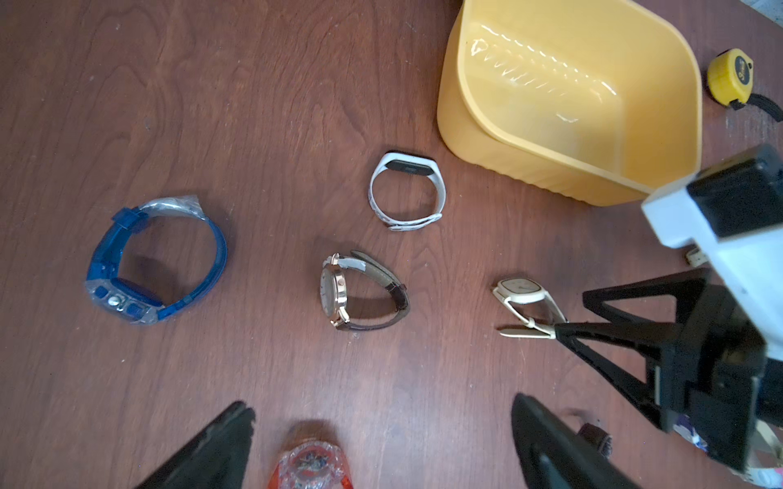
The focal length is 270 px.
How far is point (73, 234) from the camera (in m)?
0.18
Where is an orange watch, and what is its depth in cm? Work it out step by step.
Position in the image: (312, 465)
Endpoints: (277, 463), (347, 463)
Size in the image = 347 - 277 = 70 px
Real size: about 4.7 cm
Depth = focal length * real size / size in the image = 270 * 4.7 / 70 = 18.1 cm
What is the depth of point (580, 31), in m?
0.27
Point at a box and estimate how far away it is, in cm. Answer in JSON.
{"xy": [551, 106], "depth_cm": 29.4}
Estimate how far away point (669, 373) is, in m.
0.15
